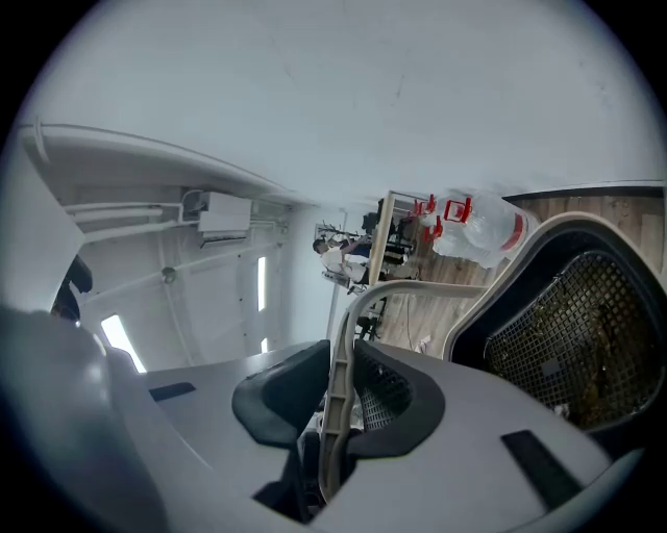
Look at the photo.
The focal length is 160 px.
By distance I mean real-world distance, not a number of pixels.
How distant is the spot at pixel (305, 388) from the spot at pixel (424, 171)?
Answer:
about 0.960 meters
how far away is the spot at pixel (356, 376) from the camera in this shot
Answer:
about 0.092 meters
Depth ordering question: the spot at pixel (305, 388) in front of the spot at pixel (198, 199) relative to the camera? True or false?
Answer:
true
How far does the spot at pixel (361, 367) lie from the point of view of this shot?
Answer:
about 0.089 meters
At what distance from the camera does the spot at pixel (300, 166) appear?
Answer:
about 1.034 meters
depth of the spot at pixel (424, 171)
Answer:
about 0.698 meters
